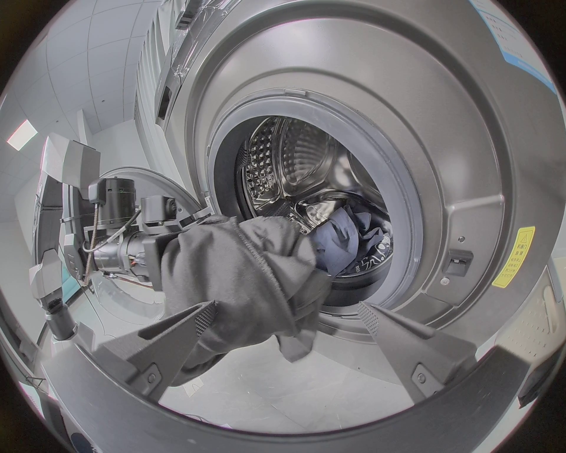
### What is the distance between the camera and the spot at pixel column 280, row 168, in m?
0.536 meters.

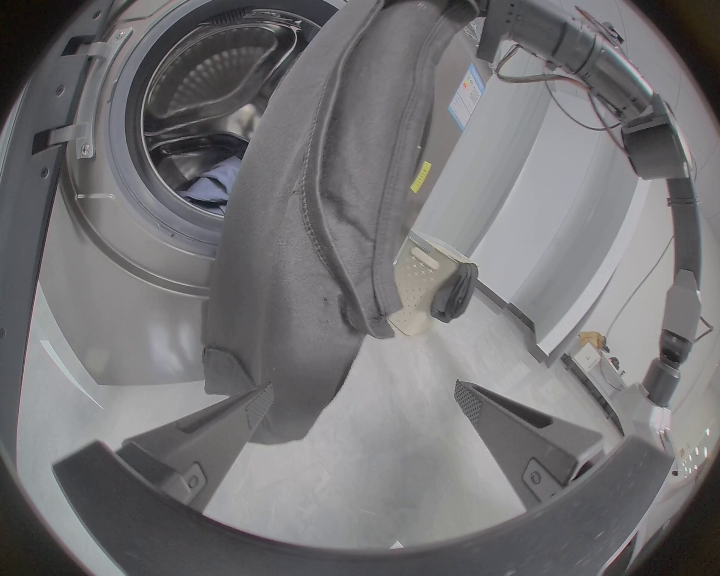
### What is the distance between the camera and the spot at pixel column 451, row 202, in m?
1.357 meters.

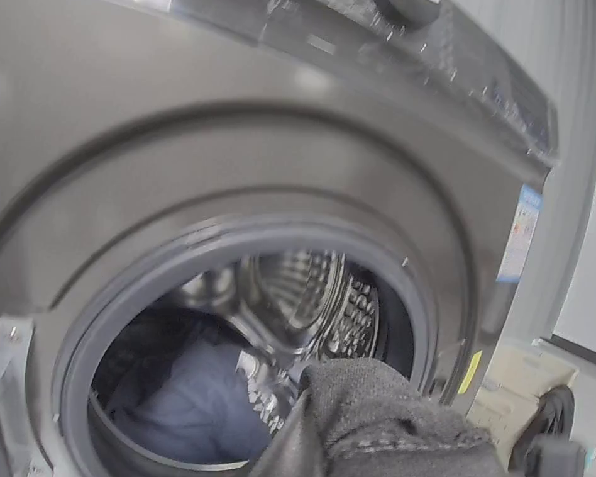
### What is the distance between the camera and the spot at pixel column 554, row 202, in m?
1.475 meters.

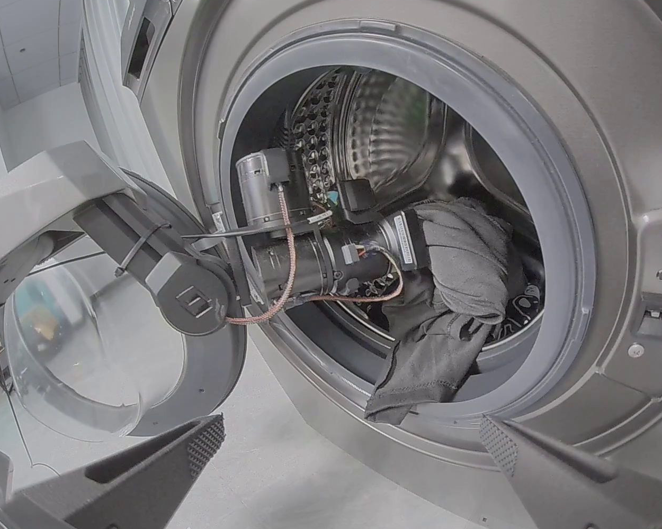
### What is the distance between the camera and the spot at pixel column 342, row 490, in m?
0.444 meters.

